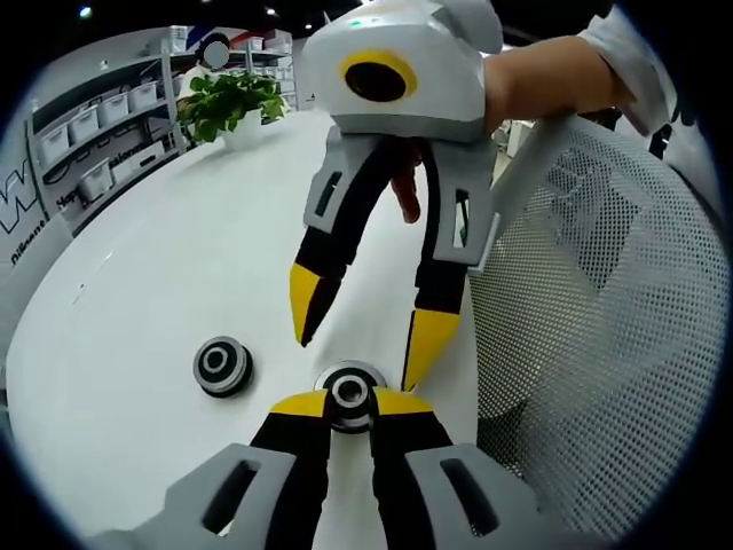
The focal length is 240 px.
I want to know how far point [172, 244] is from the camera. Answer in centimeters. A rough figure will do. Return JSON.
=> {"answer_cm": 27}
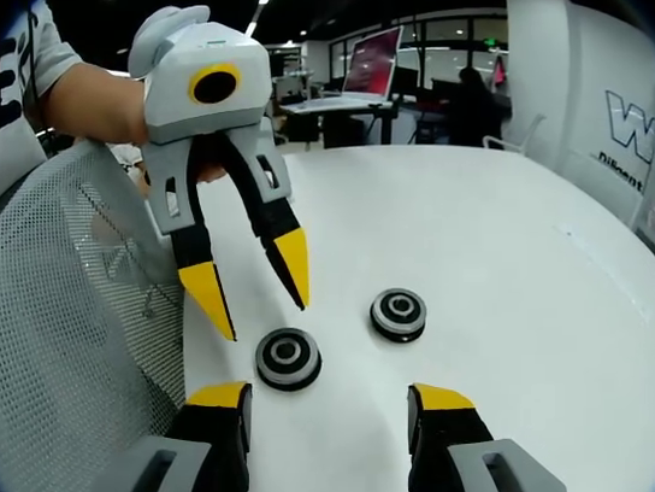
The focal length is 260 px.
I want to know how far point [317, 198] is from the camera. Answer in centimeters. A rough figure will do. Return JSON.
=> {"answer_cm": 37}
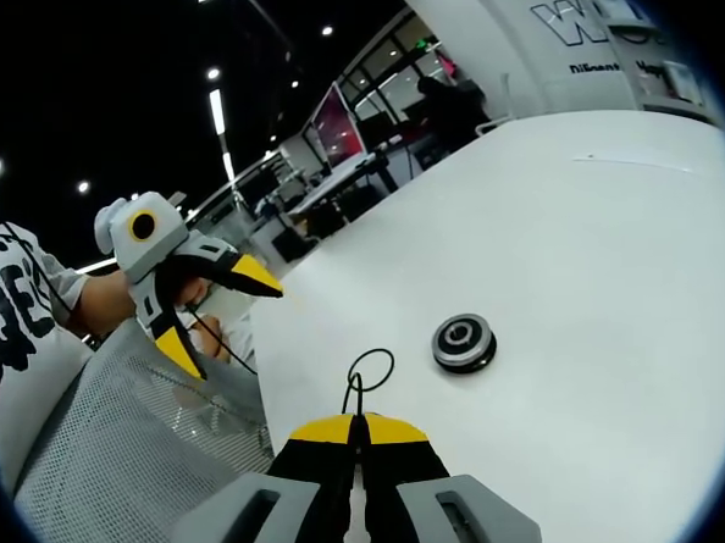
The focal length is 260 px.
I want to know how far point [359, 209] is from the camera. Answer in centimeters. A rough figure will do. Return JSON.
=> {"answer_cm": 242}
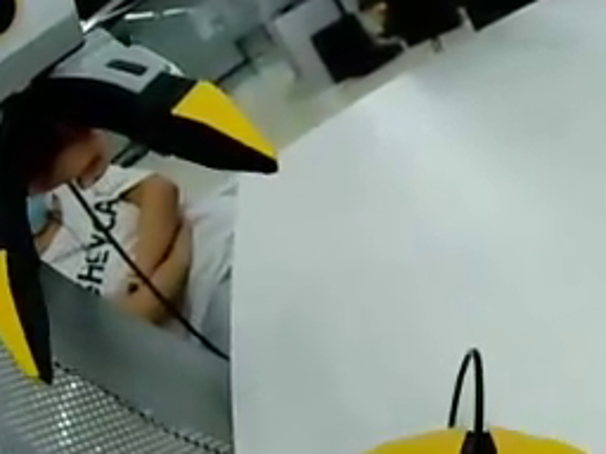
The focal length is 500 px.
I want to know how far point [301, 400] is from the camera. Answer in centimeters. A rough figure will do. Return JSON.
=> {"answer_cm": 21}
